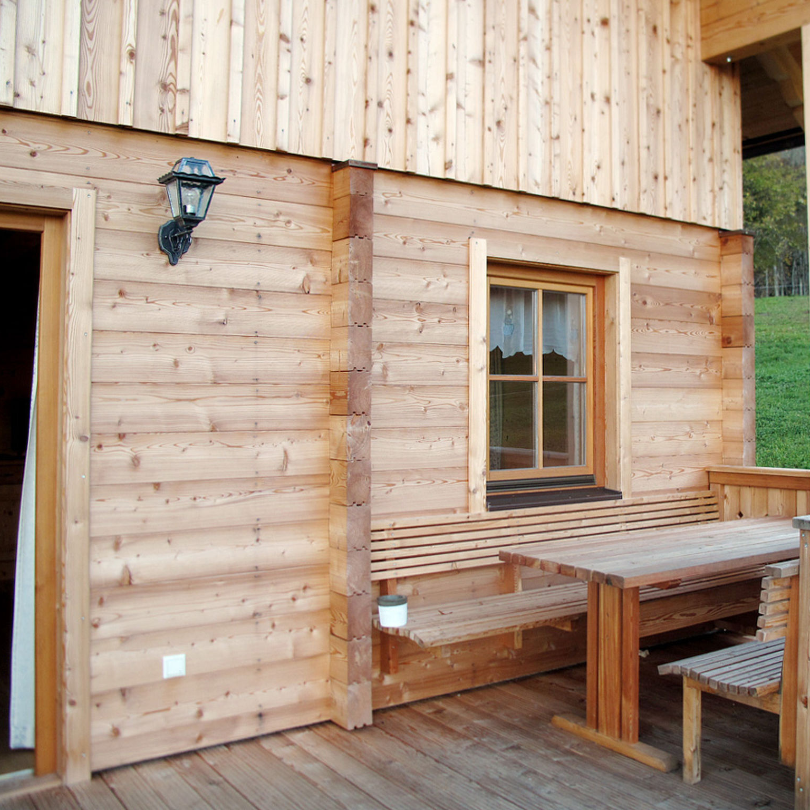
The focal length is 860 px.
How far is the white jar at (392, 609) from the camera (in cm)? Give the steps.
Endpoints: (392, 594), (392, 628)
Physical span ≈ 14.0 cm
Span in pixels = 628 - 594 = 34 px
Depth = focal length * physical span / span in pixels = 860 * 14.0 / 34 = 354.1 cm
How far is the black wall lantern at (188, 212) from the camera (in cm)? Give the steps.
Endpoints: (206, 160), (160, 249)
Physical span ≈ 36.5 cm
Span in pixels = sqrt((206 - 160)^2 + (249 - 160)^2) = 100 px
Depth = focal length * physical span / span in pixels = 860 * 36.5 / 100 = 313.9 cm
